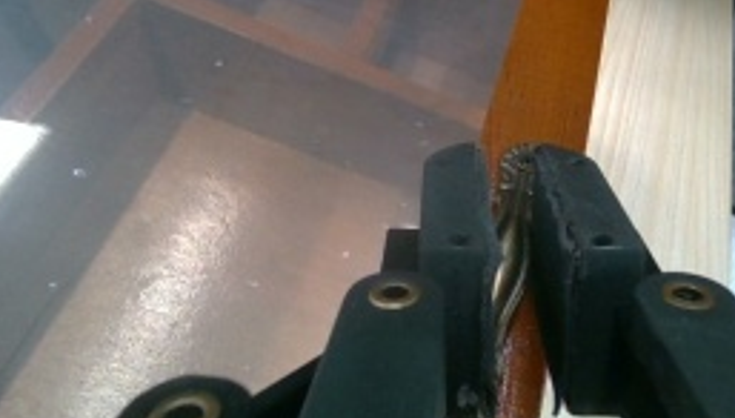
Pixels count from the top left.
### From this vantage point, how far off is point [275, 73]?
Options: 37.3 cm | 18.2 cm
18.2 cm

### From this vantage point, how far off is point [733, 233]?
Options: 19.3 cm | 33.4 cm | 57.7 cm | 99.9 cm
33.4 cm

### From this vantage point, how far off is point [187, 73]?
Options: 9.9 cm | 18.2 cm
18.2 cm

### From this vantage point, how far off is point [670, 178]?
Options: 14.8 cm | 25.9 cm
25.9 cm

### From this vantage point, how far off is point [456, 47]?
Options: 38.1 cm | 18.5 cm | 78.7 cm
18.5 cm

